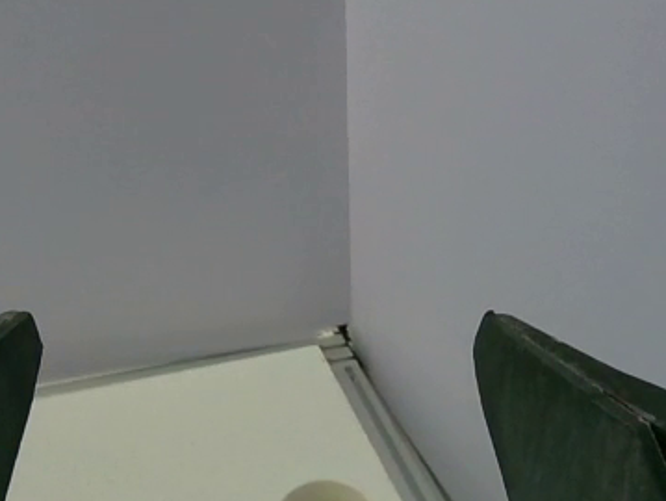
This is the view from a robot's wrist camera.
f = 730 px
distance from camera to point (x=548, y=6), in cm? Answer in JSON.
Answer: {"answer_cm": 48.6}
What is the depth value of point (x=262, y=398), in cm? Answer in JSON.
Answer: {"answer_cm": 86.2}
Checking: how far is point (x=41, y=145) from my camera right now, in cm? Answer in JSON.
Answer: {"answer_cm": 76.7}
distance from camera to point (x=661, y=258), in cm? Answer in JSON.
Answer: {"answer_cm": 43.6}
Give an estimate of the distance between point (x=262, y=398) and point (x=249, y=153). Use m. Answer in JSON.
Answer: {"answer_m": 0.288}
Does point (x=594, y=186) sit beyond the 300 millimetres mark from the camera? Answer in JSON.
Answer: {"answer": true}
